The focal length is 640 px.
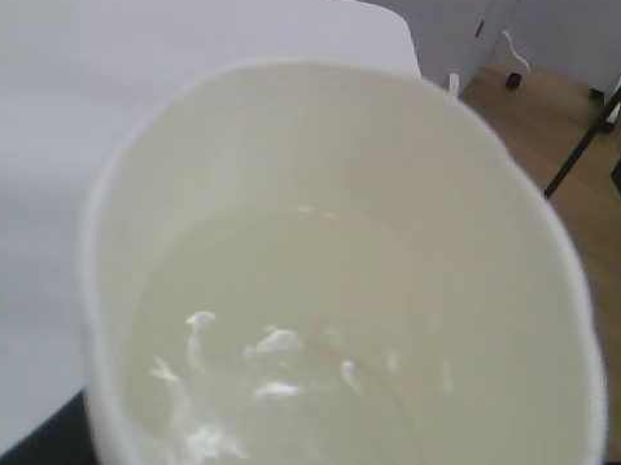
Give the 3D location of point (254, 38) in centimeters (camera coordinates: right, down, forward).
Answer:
(-3.7, -12.9, 42.2)

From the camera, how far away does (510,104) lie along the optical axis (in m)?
1.91

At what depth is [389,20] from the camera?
1.618 feet

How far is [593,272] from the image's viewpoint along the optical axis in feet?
4.91

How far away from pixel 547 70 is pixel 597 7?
22.5 centimetres

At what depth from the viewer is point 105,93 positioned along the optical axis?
0.34 m

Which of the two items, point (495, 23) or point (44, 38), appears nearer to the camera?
point (44, 38)

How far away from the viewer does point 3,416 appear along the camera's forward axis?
0.638 ft

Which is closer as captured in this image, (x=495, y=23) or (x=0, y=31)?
(x=0, y=31)

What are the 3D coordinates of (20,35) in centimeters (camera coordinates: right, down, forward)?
(-16.6, -11.3, 36.0)

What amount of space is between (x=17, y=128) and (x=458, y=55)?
141.2cm

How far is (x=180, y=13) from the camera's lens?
426 millimetres

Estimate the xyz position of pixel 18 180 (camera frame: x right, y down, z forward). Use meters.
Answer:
(-0.127, -0.023, 0.273)

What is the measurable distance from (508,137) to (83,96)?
159.0cm

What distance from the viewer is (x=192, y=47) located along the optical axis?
0.40 metres

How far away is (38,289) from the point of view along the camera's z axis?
23.3 centimetres

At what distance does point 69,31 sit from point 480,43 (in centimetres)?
145.9

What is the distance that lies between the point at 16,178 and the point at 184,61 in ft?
0.47

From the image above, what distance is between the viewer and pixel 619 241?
1603mm

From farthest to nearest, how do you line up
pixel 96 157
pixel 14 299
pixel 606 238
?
pixel 606 238 → pixel 96 157 → pixel 14 299

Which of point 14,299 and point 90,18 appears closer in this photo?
point 14,299

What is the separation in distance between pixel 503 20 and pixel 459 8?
16.24 inches

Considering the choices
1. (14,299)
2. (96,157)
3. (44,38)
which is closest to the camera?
(14,299)
